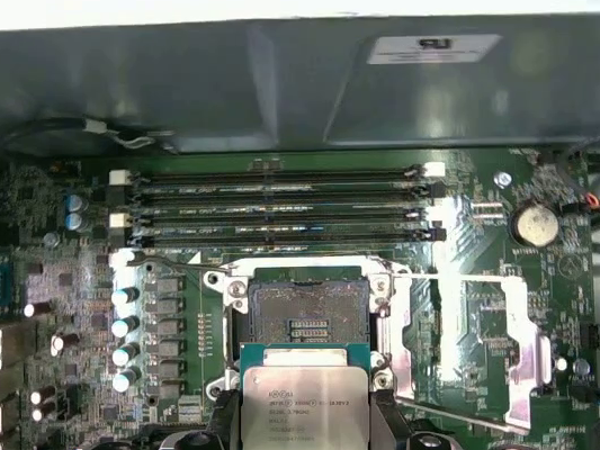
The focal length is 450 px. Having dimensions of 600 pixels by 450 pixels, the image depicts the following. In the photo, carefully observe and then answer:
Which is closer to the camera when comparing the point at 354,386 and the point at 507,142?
the point at 354,386

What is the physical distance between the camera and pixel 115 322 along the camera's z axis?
0.692ft

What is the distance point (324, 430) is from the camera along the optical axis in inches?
5.87

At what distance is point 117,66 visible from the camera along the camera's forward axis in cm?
12.6

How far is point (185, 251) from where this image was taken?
22.2cm

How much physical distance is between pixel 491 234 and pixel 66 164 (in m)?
0.22

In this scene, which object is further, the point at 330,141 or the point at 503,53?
the point at 330,141

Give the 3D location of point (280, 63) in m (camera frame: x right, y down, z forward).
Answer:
(-0.005, -0.045, 0.125)

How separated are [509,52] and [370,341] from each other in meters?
0.14

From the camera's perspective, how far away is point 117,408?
217 millimetres

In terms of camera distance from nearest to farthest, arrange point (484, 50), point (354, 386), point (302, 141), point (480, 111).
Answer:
point (484, 50), point (354, 386), point (480, 111), point (302, 141)

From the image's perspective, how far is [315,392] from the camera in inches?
5.92

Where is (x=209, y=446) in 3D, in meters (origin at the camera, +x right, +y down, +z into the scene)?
(-0.022, 0.054, 0.106)

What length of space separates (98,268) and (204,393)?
8.2 cm

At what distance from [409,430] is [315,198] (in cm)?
12.6

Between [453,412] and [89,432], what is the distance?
0.18 metres

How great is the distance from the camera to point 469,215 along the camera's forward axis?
8.99 inches

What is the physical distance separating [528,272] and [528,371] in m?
0.07

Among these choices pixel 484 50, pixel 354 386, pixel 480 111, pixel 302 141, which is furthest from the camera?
pixel 302 141

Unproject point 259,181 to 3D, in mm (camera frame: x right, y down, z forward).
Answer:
(-20, -22, 223)

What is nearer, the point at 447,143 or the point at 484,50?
the point at 484,50

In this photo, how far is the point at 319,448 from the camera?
0.489ft

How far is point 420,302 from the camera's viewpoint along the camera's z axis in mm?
225
